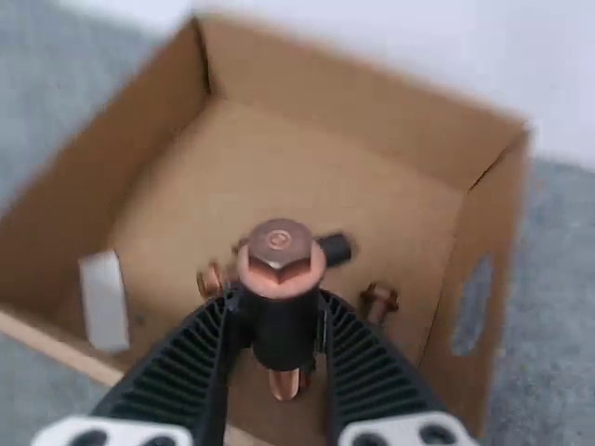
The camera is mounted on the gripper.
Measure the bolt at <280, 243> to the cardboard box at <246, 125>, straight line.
19.9 cm

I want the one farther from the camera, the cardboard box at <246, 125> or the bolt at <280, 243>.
the cardboard box

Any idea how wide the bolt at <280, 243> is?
1.5 cm

